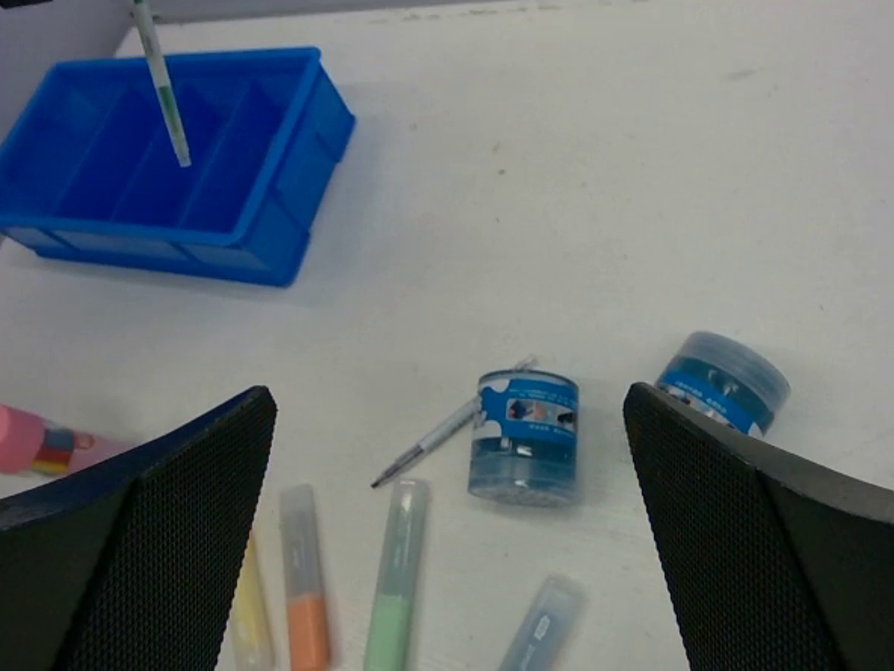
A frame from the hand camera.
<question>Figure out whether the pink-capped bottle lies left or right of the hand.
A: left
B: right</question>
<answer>A</answer>
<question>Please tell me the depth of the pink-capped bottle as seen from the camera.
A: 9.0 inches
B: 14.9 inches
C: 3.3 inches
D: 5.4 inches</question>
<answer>B</answer>
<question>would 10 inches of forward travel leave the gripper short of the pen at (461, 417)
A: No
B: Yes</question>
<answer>A</answer>
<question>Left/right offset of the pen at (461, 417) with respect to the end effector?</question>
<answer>Right 0.2 inches.</answer>
